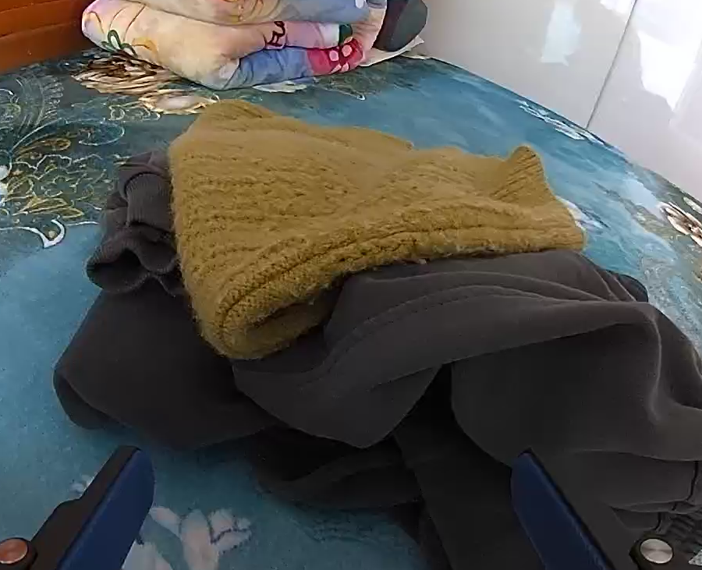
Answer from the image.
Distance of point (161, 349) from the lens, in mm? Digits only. 217
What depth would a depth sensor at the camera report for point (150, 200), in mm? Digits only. 254
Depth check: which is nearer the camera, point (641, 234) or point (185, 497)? point (185, 497)
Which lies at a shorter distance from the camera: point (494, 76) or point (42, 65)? point (42, 65)
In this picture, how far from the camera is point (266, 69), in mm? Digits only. 695
